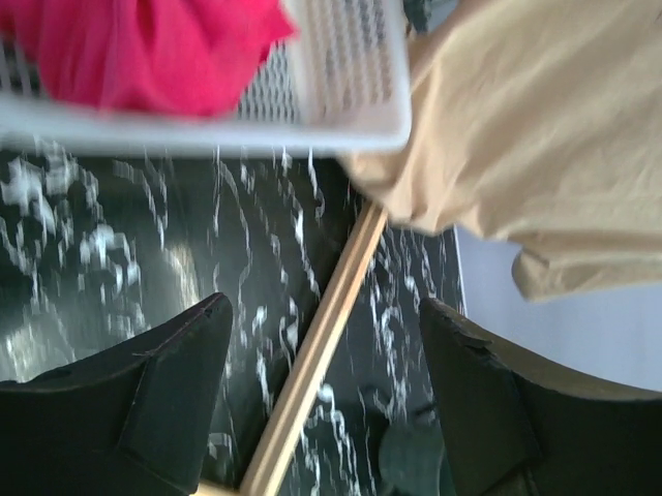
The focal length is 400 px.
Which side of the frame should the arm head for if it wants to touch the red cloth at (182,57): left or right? left
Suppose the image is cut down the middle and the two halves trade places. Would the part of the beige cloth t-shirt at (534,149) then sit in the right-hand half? no
